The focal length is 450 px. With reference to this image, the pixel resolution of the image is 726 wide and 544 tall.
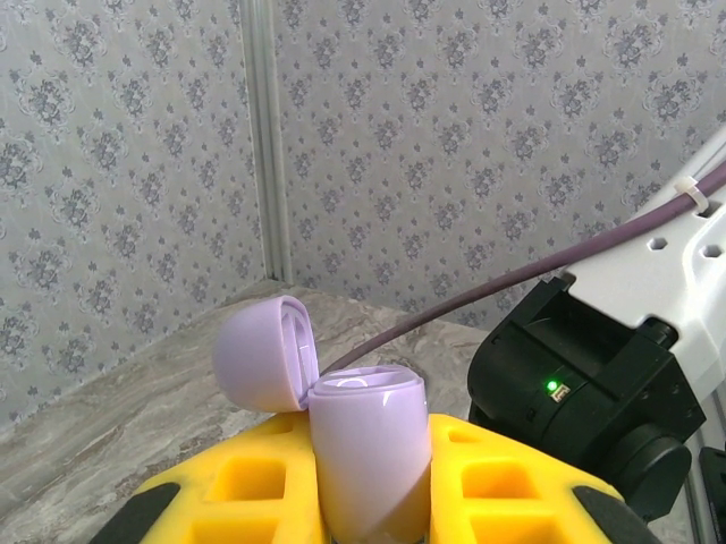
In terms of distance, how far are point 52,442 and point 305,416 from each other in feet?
1.888

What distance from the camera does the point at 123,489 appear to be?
450mm

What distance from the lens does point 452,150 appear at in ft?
2.369

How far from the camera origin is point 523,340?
0.198m

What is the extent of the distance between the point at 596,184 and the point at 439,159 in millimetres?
240

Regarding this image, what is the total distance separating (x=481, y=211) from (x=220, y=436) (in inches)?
20.19

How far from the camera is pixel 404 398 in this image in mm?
69

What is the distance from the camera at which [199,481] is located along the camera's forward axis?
0.207ft

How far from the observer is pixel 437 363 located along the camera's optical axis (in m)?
0.648

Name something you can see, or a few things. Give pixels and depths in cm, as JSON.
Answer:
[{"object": "lavender charging case", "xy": [369, 453], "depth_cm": 6.6}]

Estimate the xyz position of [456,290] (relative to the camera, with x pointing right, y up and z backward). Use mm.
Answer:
(159, -33, -807)

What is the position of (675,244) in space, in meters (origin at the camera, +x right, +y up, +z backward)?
(0.123, 0.011, -0.176)

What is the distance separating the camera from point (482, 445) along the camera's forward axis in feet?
0.242

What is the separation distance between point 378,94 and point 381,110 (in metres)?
0.026

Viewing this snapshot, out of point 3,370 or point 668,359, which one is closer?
point 668,359

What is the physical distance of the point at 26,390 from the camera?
1.839 ft

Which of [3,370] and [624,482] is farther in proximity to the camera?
[3,370]

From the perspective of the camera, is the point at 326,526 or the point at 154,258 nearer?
the point at 326,526
